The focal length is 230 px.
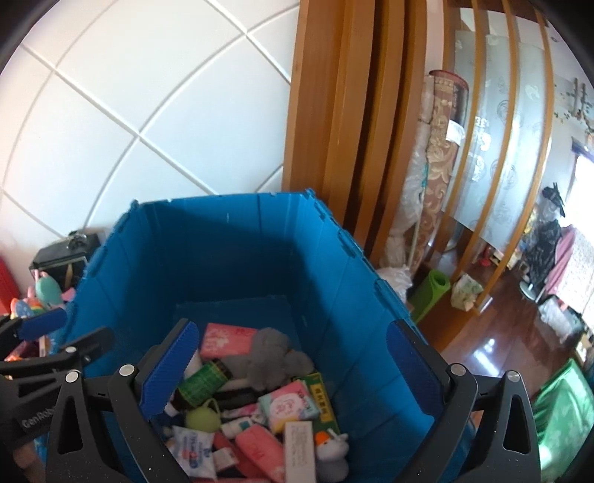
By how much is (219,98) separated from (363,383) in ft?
2.373

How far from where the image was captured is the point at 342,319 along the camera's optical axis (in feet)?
1.095

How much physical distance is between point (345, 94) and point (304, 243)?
435 millimetres

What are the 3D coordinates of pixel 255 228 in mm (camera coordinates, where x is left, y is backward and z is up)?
(86, -514, 57)

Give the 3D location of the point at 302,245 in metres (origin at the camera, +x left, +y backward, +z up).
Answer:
(-0.020, -0.499, 0.017)

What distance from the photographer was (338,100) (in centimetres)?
53.8

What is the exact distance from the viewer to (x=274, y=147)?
673 mm

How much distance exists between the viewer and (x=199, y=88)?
0.468 metres

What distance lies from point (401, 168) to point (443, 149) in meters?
0.277

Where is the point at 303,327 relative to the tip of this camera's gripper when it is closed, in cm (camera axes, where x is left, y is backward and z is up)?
(-2.2, -37.0, -13.1)

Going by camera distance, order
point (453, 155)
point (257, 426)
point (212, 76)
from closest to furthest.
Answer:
point (257, 426) < point (212, 76) < point (453, 155)

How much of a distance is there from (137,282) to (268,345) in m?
0.276

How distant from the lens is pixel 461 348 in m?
1.487

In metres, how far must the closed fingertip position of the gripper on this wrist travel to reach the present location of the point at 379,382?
0.195

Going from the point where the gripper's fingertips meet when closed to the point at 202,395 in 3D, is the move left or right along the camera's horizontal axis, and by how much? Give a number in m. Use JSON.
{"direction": "left", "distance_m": 0.156}

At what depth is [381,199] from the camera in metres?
0.835

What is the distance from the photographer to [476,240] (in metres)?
0.904

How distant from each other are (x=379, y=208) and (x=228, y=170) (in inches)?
23.07

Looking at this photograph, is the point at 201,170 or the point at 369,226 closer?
the point at 201,170

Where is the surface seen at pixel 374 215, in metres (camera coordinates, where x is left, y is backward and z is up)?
(-0.333, -0.887, 0.155)

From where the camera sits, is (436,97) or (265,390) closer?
(265,390)

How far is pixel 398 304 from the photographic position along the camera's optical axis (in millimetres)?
232

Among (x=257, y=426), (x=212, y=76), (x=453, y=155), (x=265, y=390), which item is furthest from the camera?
(x=453, y=155)

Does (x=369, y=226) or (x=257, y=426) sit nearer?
(x=257, y=426)

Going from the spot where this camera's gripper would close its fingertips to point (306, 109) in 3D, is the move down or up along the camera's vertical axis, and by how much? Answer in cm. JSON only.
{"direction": "up", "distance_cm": 42.8}

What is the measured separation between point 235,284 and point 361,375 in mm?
396

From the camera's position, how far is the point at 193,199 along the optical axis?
44.3 centimetres
